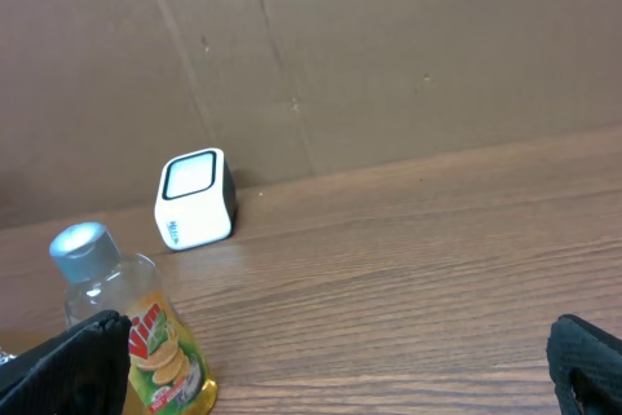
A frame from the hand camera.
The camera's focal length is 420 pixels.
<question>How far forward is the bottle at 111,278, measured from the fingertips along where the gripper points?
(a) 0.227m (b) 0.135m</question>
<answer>(b)</answer>
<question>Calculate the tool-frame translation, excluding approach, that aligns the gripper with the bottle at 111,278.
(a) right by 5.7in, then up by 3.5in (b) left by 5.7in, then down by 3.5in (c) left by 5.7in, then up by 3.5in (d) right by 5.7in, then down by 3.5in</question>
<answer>(b)</answer>
